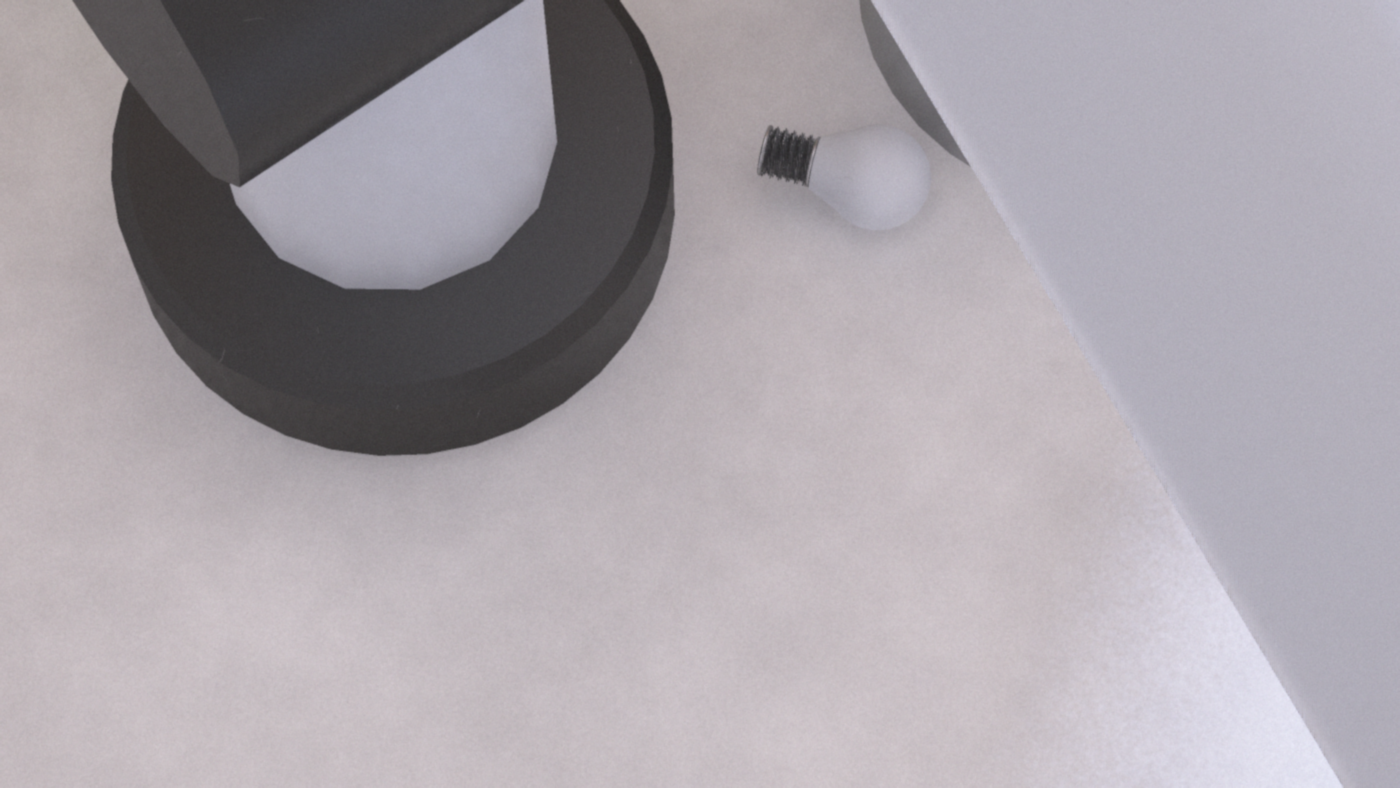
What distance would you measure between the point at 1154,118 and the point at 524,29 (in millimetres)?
423

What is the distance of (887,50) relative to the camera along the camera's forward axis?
76.0cm

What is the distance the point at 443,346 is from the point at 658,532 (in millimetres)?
64

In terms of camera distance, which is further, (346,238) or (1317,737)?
(346,238)

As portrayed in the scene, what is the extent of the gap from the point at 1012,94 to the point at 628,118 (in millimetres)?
481

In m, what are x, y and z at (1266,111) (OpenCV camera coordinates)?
(0.040, -0.020, 0.237)

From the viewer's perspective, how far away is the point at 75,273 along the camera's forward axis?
2.480 feet

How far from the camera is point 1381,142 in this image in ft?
0.766

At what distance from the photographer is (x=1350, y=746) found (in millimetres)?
256

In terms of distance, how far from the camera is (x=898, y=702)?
71.8 centimetres

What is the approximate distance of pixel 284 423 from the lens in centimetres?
72.9

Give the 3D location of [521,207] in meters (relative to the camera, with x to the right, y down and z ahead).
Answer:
(-0.038, -0.039, 0.714)

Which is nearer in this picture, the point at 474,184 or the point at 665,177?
the point at 474,184

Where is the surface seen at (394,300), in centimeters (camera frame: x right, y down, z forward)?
(-6.4, -2.0, 71.5)

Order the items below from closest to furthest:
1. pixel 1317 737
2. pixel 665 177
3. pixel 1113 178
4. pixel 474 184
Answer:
pixel 1113 178 → pixel 1317 737 → pixel 474 184 → pixel 665 177

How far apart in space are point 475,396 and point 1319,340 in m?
0.480

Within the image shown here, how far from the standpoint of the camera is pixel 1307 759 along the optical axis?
2.337 ft

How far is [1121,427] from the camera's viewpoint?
2.430ft

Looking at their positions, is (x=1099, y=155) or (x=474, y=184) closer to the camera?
(x=1099, y=155)

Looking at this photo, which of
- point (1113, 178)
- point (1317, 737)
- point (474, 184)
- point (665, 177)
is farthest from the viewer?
point (665, 177)

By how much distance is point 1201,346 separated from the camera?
0.812ft

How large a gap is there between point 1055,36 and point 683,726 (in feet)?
1.581

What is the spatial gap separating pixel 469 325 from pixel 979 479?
11.6cm
